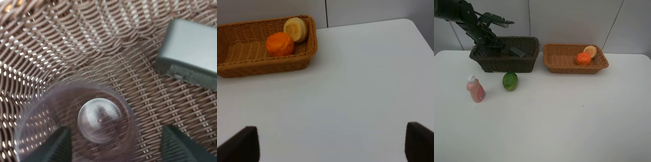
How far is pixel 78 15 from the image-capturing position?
17.3 cm

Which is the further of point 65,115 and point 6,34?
point 65,115

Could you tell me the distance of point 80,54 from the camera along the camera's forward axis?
217 mm

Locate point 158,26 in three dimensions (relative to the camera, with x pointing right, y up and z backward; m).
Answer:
(0.049, 0.058, -0.212)

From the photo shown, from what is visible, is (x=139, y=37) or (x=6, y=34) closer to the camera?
(x=6, y=34)

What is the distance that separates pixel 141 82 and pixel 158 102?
0.086ft

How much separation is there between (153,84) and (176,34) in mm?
71

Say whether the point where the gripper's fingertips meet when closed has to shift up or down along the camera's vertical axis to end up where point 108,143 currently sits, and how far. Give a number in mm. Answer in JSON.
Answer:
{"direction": "down", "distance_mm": 33}

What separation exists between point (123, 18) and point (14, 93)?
125 millimetres

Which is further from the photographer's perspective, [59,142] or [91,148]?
[91,148]

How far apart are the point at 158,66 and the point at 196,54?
3.9 cm

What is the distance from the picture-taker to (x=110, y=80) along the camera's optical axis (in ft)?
0.712

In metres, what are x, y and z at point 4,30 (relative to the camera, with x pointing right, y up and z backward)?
(-0.082, 0.040, -0.162)

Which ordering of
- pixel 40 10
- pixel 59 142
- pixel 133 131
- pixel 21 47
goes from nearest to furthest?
pixel 59 142 → pixel 40 10 → pixel 21 47 → pixel 133 131

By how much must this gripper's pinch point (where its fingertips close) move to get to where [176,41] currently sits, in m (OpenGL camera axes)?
(0.044, 0.060, -0.026)

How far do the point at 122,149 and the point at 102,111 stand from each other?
1.71 inches

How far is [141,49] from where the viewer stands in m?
0.216

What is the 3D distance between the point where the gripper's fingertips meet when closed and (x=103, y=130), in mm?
91

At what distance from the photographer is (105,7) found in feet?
0.580

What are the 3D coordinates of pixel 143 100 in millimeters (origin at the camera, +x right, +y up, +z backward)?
(34, -19, -209)

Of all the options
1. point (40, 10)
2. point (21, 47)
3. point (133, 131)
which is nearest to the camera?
point (40, 10)

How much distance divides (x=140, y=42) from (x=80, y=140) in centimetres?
11.9

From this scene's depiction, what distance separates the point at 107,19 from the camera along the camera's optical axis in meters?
0.189

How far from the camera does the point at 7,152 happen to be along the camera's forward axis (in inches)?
6.33

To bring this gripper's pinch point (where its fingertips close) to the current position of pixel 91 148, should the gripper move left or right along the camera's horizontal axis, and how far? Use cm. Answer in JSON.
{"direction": "left", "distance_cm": 2.3}

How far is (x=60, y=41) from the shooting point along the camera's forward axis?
194mm

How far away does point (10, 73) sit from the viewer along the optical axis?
19.8 cm
